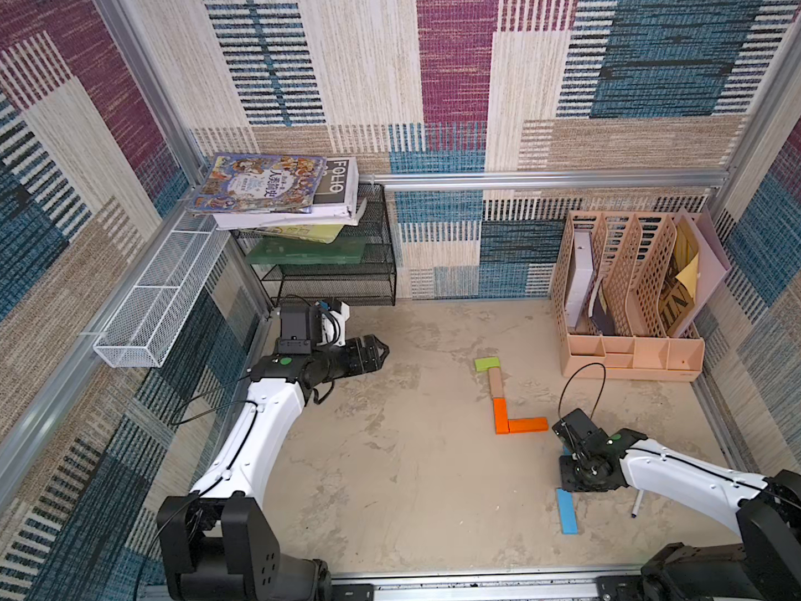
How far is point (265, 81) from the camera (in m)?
0.804
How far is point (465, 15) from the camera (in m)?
0.721
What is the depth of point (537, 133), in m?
0.896
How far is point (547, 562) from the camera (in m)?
0.796
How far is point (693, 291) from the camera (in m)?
0.920
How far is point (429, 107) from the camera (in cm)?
84.2
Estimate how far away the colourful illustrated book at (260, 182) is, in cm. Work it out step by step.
Edges: (200, 181), (320, 184)
Real span ≈ 23.7 cm
Span in the image = √((320 − 200)² + (184 − 181)²) = 120 px
Focal length ≈ 420 px
Distance = focal length × real span ÷ span in the image = 420 × 23.7 ÷ 120 = 83.0 cm
